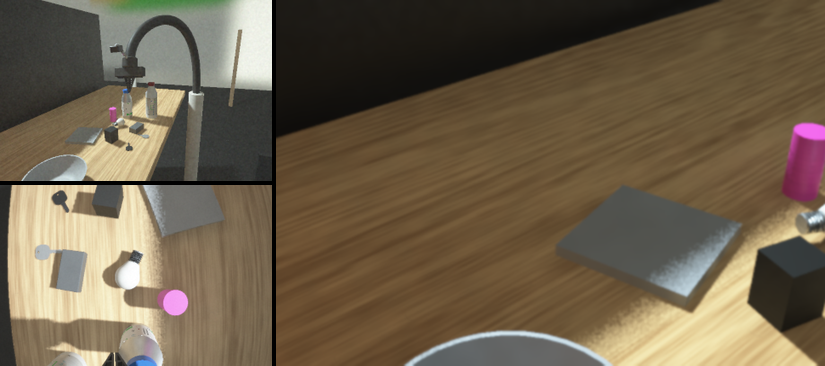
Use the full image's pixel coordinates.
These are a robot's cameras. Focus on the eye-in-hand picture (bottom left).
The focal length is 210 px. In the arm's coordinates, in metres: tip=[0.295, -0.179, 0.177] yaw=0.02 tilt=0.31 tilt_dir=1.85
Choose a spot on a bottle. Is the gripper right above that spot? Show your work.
Bottle: pixel (140, 352)
Spot straight below the gripper: (121, 327)
Offset right in the picture ≈ 0.022 m
Offset up in the picture ≈ -0.002 m
Picture right, in the arm's axes = (cos(yaw), sin(yaw)) = (cos(0.02), sin(0.02)) = (1.000, 0.020)
Picture up, in the arm's axes = (-sin(yaw), cos(yaw)) = (-0.020, 1.000)
Move = offset right · picture right + offset up · picture up = 0.022 · (1.000, 0.020) + (-0.002) · (-0.020, 1.000) = (0.022, -0.002) m
New position = tip + move = (0.295, -0.179) + (0.022, -0.002) = (0.317, -0.181) m
Length of the move = √(0.022² + (-0.002)²) = 0.022 m
Lined up (within 0.02 m)? 0.022 ≥ 0.02, so no
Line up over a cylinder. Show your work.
Cylinder: pixel (173, 302)
Spot straight below the gripper: (121, 327)
Offset right in the picture ≈ 0.063 m
Offset up in the picture ≈ 0.040 m
Picture right, in the arm's axes = (cos(yaw), sin(yaw)) = (cos(0.02), sin(0.02)) = (1.000, 0.020)
Picture up, in the arm's axes = (-sin(yaw), cos(yaw)) = (-0.020, 1.000)
Move = offset right · picture right + offset up · picture up = 0.063 · (1.000, 0.020) + 0.040 · (-0.020, 1.000) = (0.062, 0.041) m
New position = tip + move = (0.295, -0.179) + (0.062, 0.041) = (0.357, -0.138) m
Length of the move = √(0.062² + 0.041²) = 0.074 m
Lined up already (within 0.02 m)? 0.074 ≥ 0.02, so no
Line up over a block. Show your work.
Block: pixel (71, 271)
Spot straight below the gripper: (121, 327)
Offset right in the picture ≈ -0.066 m
Offset up in the picture ≈ 0.080 m
Picture right, in the arm's axes = (cos(yaw), sin(yaw)) = (cos(0.02), sin(0.02)) = (1.000, 0.020)
Picture up, in the arm's axes = (-sin(yaw), cos(yaw)) = (-0.020, 1.000)
Move = offset right · picture right + offset up · picture up = -0.066 · (1.000, 0.020) + 0.080 · (-0.020, 1.000) = (-0.068, 0.079) m
New position = tip + move = (0.295, -0.179) + (-0.068, 0.079) = (0.227, -0.100) m
Length of the move = √((-0.068)² + 0.079²) = 0.104 m
Lined up already (within 0.02 m)? 0.104 ≥ 0.02, so no
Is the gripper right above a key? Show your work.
Key: pixel (45, 252)
Spot straight below the gripper: (121, 327)
Offset right in the picture ≈ -0.114 m
Offset up in the picture ≈ 0.112 m
Picture right, in the arm's axes = (cos(yaw), sin(yaw)) = (cos(0.02), sin(0.02)) = (1.000, 0.020)
Picture up, in the arm's axes = (-sin(yaw), cos(yaw)) = (-0.020, 1.000)
Move = offset right · picture right + offset up · picture up = -0.114 · (1.000, 0.020) + 0.112 · (-0.020, 1.000) = (-0.116, 0.110) m
New position = tip + move = (0.295, -0.179) + (-0.116, 0.110) = (0.179, -0.069) m
Length of the move = √((-0.116)² + 0.110²) = 0.160 m
Lined up (within 0.02 m)? 0.160 ≥ 0.02, so no
